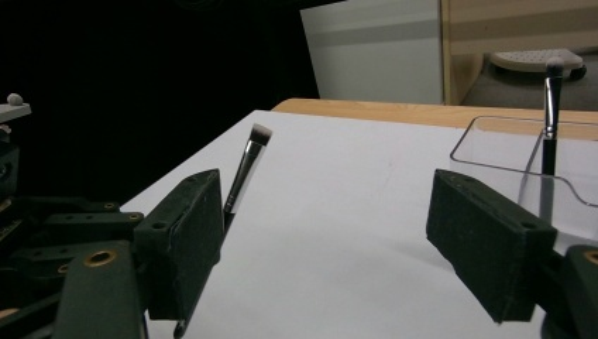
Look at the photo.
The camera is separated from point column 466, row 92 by 161.9 centimeters.
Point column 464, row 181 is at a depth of 8.8 centimeters.
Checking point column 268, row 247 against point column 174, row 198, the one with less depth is point column 174, row 198.
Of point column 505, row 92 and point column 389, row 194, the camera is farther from point column 505, row 92.
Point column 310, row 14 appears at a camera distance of 159.3 centimeters.
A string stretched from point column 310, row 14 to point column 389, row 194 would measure 150.4 centimeters.
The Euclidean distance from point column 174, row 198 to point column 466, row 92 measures 184.1 centimeters.
